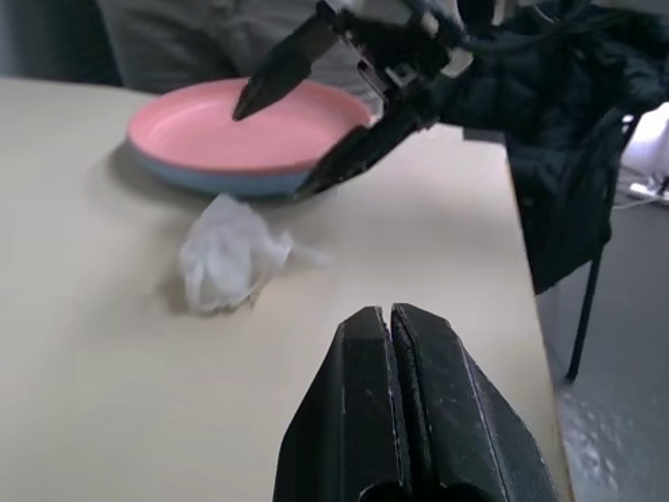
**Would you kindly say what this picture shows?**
It shows a pale tabletop with pink and blue dishware, a crumpled white item and black robotic grippers.

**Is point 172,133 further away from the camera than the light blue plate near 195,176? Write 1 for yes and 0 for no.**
1

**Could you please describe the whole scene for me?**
A black gripper points over a pale table from the bottom of the view, while another black gripper reaches in near a pink dish that sits on a blue one. A crumpled white item, which looks like tissue or thin plastic, lies in front of the dishes. Dark fabric and a grey floor can be seen to the right.

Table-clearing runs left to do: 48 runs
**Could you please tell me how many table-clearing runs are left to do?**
There are 48 runs left to do.

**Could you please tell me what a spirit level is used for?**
A spirit level is used to check whether a surface is perfectly horizontal or vertical.

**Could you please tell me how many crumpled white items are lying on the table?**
There is one crumpled white item on the table.

